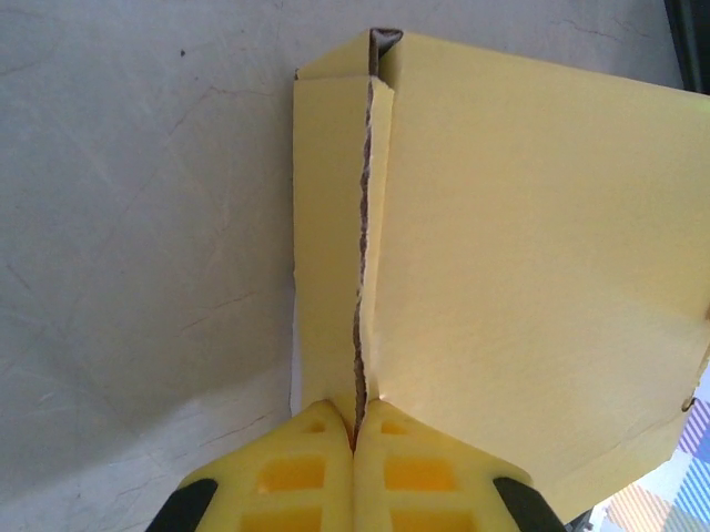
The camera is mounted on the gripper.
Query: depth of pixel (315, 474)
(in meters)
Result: 0.071 m
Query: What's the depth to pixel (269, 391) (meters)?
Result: 0.106 m
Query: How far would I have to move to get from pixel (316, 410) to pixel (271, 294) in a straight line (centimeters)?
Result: 2.7 cm
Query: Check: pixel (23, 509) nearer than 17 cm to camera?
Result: yes
